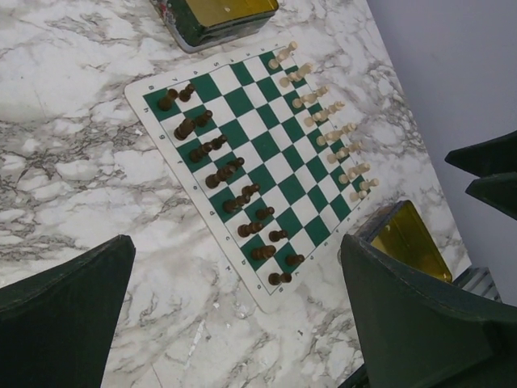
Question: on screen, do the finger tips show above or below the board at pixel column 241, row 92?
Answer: Below.

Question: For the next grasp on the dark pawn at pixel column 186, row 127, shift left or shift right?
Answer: Left.

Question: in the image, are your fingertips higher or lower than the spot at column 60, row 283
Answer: Higher.

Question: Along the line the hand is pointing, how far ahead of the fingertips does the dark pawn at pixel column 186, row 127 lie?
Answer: About 25.0 cm.

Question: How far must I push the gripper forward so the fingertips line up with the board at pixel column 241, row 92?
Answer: About 36.7 cm.

